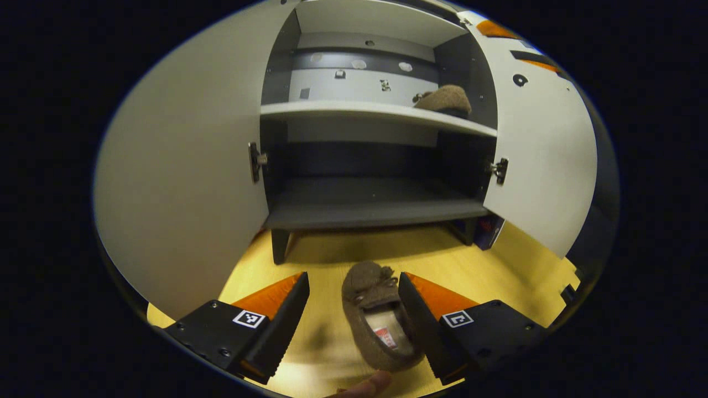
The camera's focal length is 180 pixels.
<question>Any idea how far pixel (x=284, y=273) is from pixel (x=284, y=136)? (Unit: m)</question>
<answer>About 0.364 m.</answer>
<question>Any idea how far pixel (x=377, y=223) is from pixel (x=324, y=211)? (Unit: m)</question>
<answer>About 0.092 m.</answer>
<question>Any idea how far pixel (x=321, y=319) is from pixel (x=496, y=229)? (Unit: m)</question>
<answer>About 0.434 m.</answer>
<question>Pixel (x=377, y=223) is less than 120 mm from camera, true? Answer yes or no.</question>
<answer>No</answer>
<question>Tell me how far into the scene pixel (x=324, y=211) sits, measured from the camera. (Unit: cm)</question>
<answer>About 29.8 cm from the camera.</answer>
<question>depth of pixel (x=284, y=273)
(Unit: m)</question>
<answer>Around 0.289 m.</answer>
